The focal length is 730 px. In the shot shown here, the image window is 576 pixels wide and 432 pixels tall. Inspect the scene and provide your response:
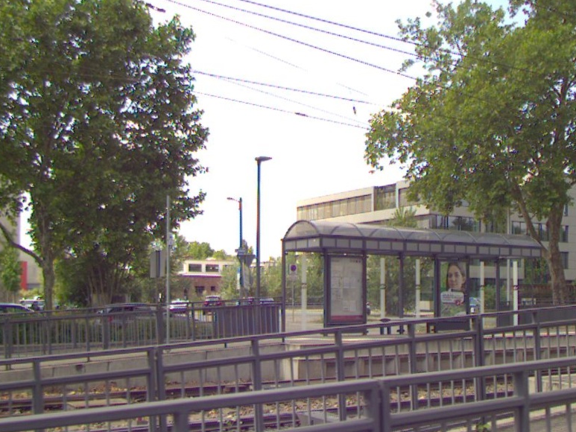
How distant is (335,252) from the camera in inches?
822

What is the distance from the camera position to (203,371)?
1395 centimetres

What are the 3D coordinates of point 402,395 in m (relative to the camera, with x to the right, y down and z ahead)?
(1.72, 2.62, 10.94)

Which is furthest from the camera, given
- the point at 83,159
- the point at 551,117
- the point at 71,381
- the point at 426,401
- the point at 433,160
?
the point at 433,160

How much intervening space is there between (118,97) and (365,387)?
16928 mm

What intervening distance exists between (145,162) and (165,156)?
2.34ft

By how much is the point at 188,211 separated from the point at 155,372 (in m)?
15.4

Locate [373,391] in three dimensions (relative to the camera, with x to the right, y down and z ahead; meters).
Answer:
(1.27, 2.51, 10.76)

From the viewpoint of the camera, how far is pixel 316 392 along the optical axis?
36.5 ft

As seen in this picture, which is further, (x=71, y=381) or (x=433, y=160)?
(x=433, y=160)

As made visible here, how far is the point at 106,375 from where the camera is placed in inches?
513

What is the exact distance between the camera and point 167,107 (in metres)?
26.9

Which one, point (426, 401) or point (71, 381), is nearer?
point (426, 401)

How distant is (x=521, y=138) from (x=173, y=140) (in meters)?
21.0

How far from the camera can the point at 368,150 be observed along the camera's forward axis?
41253mm

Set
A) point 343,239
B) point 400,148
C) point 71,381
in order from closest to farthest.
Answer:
point 71,381 → point 343,239 → point 400,148

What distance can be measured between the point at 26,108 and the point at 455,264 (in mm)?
17295

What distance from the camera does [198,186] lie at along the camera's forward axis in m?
29.2

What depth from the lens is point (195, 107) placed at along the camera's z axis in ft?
89.7

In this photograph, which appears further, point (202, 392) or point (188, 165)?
point (188, 165)

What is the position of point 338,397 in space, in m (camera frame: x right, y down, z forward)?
(0.71, 2.47, 10.24)

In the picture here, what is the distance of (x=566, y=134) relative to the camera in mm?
35654

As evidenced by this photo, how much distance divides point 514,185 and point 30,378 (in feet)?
115
